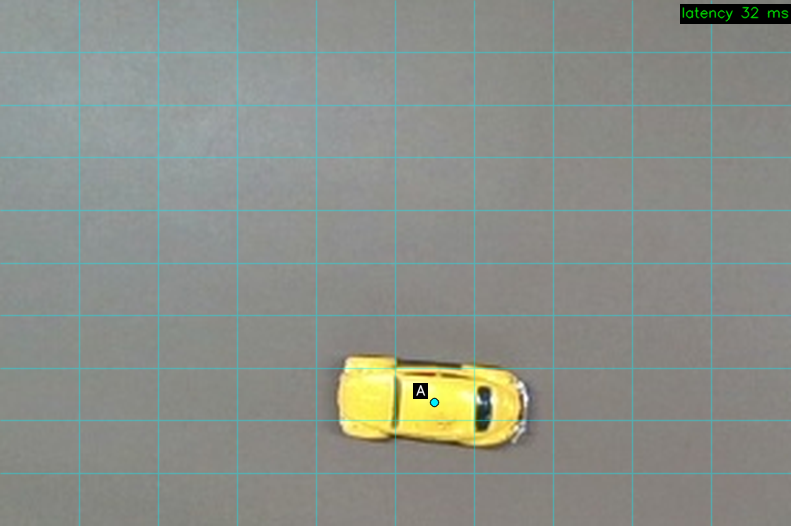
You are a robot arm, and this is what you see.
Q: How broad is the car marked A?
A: 4.4 centimeters
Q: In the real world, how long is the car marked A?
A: 10.9 centimeters
